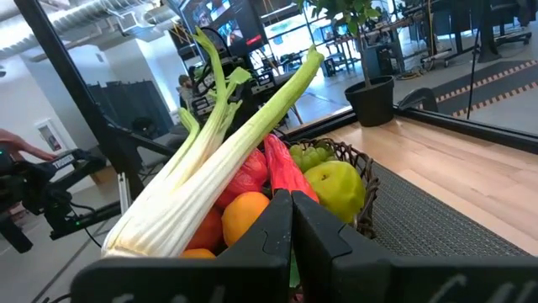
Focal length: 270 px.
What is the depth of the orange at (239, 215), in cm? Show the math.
Physical span ≈ 4.9 cm
Opposite edges: (223, 233), (260, 193)
Span in the image = √((260 - 223)² + (233 - 193)²) = 54 px
Depth = focal length · physical span / span in the image = 270 · 4.9 / 54 = 24.5 cm
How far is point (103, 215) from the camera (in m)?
0.790
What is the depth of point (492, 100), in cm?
267.7
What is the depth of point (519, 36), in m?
3.866
